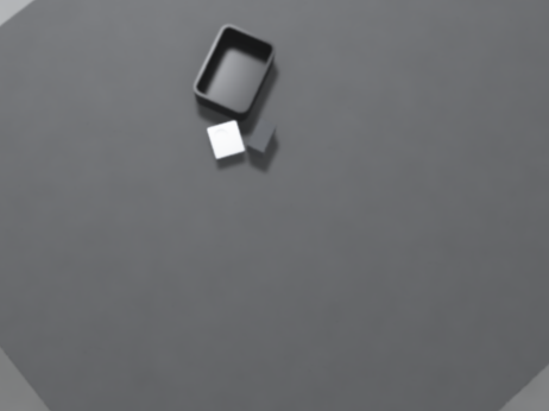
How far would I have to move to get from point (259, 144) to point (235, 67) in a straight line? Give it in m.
approx. 0.18 m
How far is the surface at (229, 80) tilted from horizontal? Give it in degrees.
approx. 0°
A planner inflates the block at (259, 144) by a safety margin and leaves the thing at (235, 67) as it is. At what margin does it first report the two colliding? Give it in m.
approx. 0.03 m
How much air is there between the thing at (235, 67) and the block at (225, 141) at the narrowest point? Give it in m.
approx. 0.01 m
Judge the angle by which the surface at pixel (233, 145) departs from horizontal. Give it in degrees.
approx. 0°
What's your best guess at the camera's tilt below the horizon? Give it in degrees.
approx. 79°
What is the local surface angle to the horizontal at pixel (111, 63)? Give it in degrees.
approx. 0°
